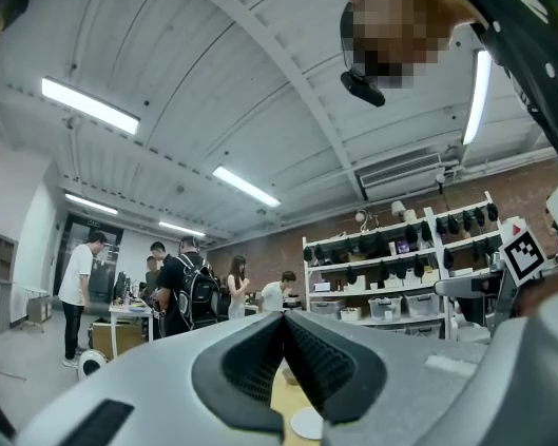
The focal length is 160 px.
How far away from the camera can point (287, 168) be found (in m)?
2.510

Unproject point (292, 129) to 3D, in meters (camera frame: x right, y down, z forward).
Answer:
(0.164, -1.176, 1.841)

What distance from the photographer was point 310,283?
10.432 feet

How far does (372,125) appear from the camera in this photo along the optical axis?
1695mm

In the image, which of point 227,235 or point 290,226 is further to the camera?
point 227,235

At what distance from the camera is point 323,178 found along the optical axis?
8.355 feet

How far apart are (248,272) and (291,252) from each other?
155.1cm

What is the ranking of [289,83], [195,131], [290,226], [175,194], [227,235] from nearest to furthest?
[289,83] < [195,131] < [175,194] < [290,226] < [227,235]

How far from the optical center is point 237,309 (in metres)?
2.095

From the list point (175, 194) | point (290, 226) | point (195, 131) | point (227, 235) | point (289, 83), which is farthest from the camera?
point (227, 235)

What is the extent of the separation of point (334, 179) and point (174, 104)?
8.572ft

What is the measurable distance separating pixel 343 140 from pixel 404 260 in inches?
76.33

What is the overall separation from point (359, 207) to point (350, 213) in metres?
0.230

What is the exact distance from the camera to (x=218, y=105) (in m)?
1.500

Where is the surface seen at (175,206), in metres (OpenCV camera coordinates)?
(-2.519, -0.432, 3.532)

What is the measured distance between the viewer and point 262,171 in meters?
2.576

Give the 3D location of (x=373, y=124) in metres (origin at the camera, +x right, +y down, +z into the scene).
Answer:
(1.190, -1.265, 1.677)

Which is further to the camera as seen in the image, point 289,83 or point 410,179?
point 410,179

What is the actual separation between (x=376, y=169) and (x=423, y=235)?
1.256 m

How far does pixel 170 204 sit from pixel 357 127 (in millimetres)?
4027

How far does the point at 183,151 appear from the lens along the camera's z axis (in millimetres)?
2047

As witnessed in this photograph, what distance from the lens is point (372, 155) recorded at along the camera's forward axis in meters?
2.166
